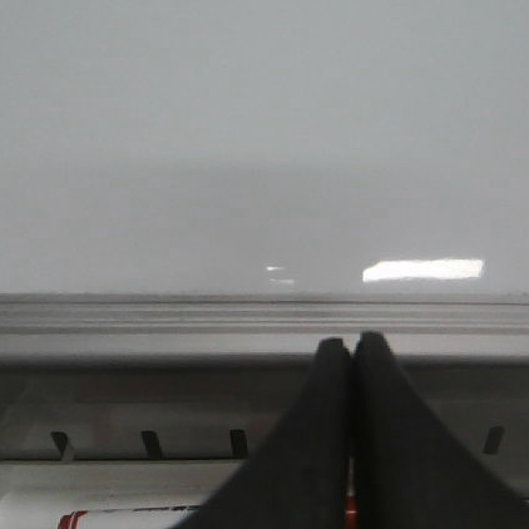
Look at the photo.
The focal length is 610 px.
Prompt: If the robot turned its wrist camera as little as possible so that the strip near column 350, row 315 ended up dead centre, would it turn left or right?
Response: right

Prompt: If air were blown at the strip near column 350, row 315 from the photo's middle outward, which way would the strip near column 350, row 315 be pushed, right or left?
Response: right

